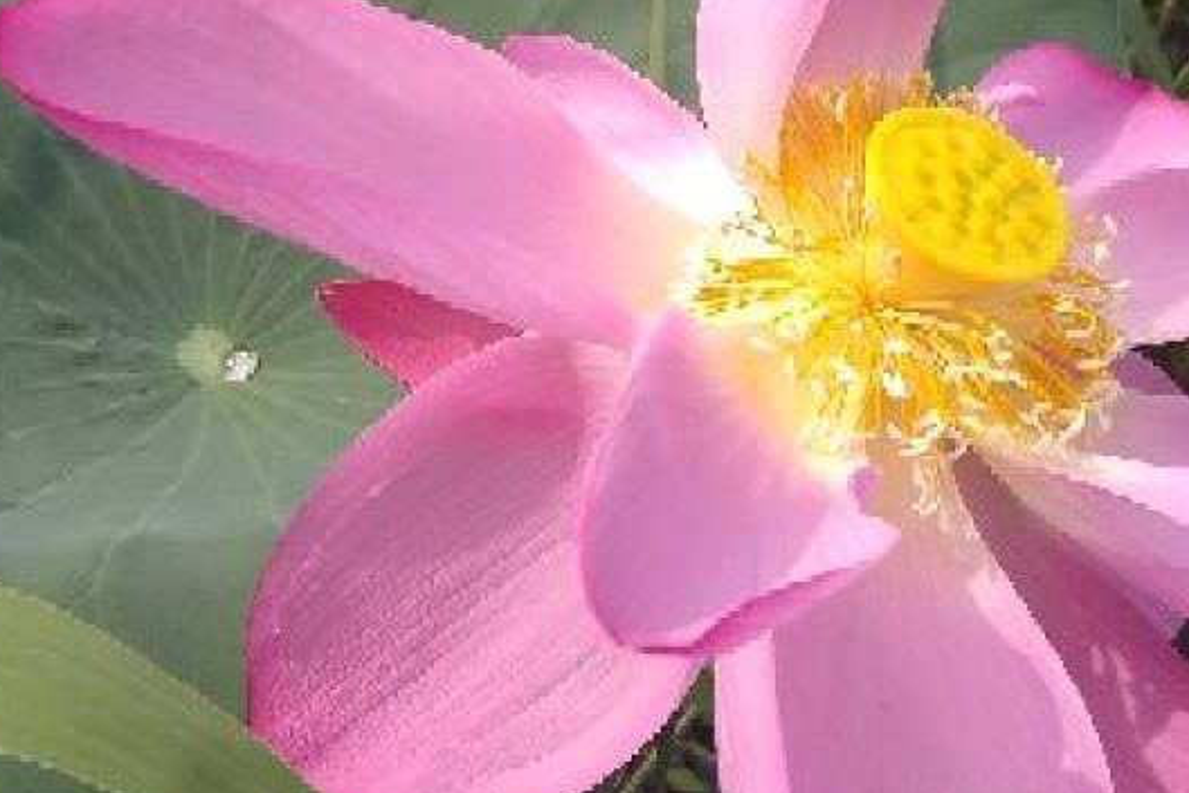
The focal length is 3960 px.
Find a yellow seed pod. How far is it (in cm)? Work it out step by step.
Pixel: (965, 194)
Opposite edges: (870, 133), (1059, 259)
Size in the image = sqrt((1059 - 870)^2 + (259 - 133)^2) = 227 px
Physical size ≈ 2.7 cm
Distance = focal length * physical size / size in the image = 3960 * 2.7 / 227 = 47.1 cm
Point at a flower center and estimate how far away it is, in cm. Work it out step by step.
Pixel: (911, 279)
Opposite edges: (754, 169), (1093, 403)
Size in the image = sqrt((1093 - 754)^2 + (403 - 169)^2) = 412 px
Physical size ≈ 5.0 cm
Distance = focal length * physical size / size in the image = 3960 * 5.0 / 412 = 48.1 cm
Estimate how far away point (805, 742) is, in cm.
44.4
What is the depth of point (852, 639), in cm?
45.3
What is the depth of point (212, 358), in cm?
54.4
